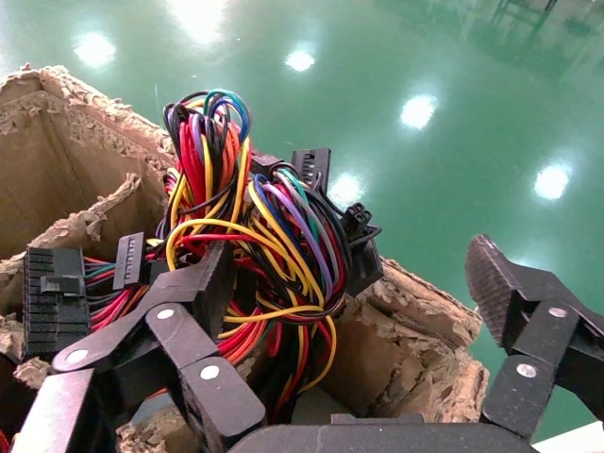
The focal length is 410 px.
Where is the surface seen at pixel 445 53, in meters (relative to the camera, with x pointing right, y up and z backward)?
(0.819, 0.986, -2.305)

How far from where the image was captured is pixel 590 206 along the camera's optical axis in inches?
66.52

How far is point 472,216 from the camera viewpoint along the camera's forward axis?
1.551m

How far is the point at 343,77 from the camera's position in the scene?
2010 mm

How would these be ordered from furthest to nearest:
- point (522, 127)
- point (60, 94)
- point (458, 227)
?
1. point (522, 127)
2. point (458, 227)
3. point (60, 94)

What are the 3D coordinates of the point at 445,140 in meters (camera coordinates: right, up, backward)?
(0.648, 0.389, -1.824)

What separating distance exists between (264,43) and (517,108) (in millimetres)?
1336

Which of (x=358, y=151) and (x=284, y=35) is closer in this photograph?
(x=358, y=151)

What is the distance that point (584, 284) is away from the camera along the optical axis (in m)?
1.428

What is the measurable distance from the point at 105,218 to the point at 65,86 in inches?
3.11

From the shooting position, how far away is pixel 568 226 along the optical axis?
1.595m

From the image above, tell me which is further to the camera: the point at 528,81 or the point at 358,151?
the point at 528,81

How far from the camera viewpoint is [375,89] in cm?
198.7

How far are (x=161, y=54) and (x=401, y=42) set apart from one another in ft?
4.223

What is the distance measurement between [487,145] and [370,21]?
3.605ft

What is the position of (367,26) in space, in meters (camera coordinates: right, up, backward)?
(0.378, 1.147, -2.353)

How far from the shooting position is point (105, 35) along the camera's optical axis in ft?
6.400

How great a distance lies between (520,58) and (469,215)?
1465 millimetres

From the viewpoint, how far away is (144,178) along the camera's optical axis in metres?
0.225

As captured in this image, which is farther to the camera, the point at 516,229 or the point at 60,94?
the point at 516,229

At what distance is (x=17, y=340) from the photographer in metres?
0.168

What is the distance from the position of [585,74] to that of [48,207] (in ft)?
9.865

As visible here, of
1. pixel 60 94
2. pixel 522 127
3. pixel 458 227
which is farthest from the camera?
pixel 522 127
